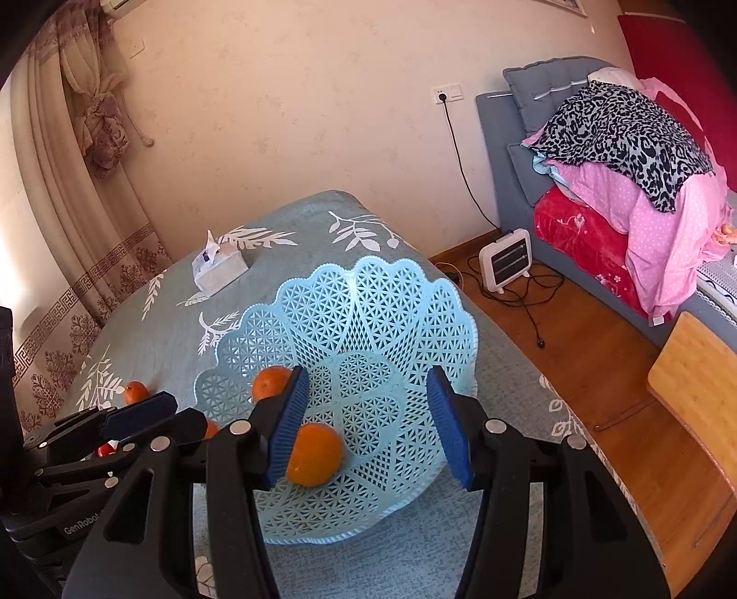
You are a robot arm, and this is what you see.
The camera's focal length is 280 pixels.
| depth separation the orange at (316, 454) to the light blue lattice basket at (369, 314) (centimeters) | 9 |
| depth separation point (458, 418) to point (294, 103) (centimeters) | 88 |
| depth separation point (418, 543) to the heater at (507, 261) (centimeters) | 110 |
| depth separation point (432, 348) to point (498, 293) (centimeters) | 108 |
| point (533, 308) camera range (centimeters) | 111 |
